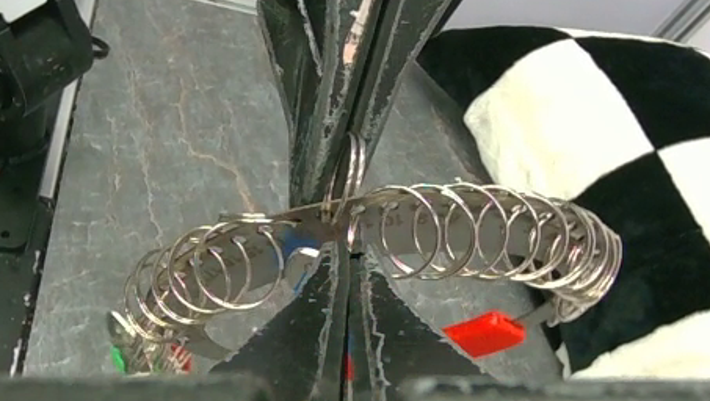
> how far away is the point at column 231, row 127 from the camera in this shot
0.637 m
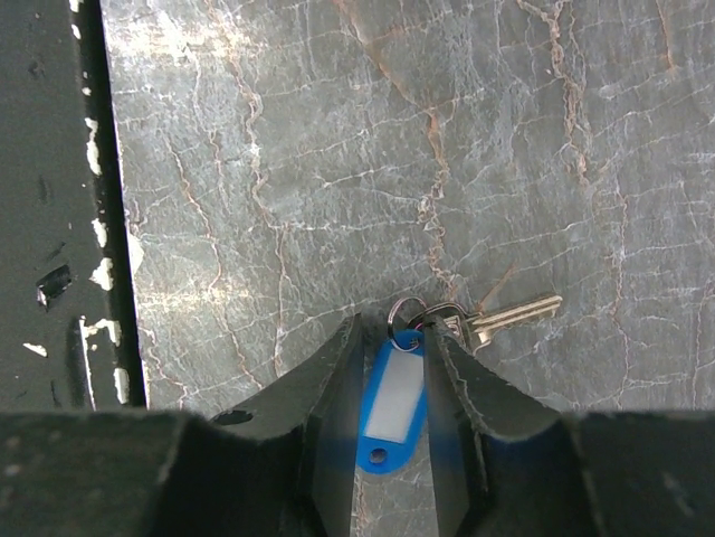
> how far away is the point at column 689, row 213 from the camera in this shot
0.159 m
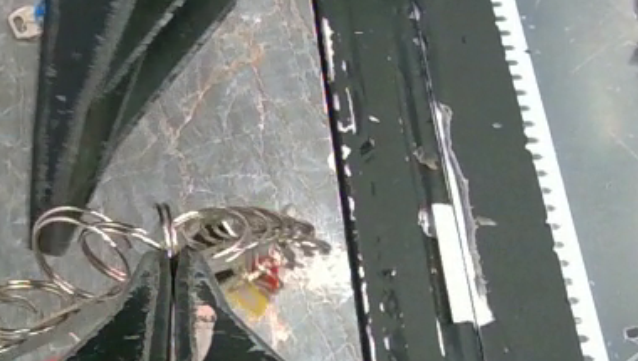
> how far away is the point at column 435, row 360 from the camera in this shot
0.413 m
